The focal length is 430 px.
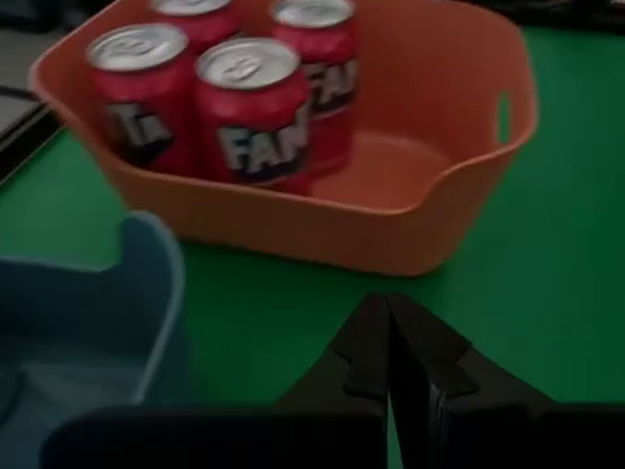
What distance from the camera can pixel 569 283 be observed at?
0.289m

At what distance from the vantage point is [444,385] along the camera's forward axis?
61 mm

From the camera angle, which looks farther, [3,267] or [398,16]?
[398,16]

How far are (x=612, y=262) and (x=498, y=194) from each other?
0.097 meters

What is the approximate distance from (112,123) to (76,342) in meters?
0.132

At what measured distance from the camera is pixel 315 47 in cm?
27.9

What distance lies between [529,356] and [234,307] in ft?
0.616

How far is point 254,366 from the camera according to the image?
25.7 cm

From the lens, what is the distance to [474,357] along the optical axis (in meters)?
0.069

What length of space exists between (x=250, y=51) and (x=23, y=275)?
17.0 centimetres

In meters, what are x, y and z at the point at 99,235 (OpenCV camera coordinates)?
(-0.156, 0.001, 0.328)

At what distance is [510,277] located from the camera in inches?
11.56

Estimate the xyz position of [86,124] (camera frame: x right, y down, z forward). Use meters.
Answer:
(-0.135, -0.066, 0.267)

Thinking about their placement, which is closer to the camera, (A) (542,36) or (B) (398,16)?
(B) (398,16)

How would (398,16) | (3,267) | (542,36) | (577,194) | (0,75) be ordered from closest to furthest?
(3,267), (398,16), (577,194), (542,36), (0,75)

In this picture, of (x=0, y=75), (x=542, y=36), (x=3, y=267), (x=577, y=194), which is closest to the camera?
(x=3, y=267)

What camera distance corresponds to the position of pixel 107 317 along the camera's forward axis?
9.53 inches

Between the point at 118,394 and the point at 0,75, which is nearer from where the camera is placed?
the point at 118,394

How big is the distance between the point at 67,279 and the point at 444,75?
0.285 m

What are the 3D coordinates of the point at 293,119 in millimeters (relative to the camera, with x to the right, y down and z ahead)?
(-10, -63, 239)

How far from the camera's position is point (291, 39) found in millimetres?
281

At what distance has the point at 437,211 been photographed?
21.7 centimetres

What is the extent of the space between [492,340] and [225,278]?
7.07 inches
